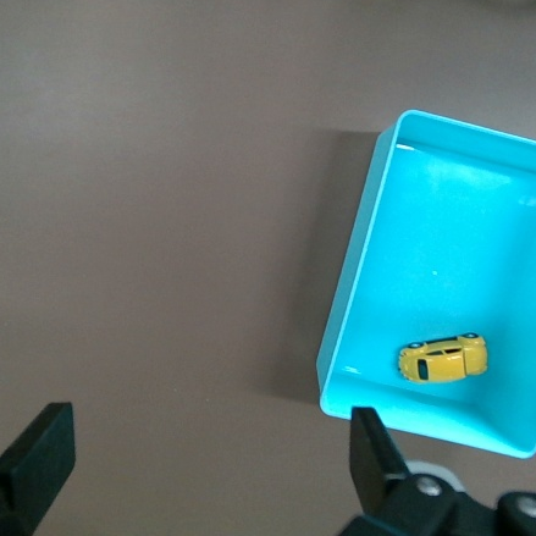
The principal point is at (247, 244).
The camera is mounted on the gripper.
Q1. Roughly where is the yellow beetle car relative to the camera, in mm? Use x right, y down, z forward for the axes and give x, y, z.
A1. (245, 134, 554)

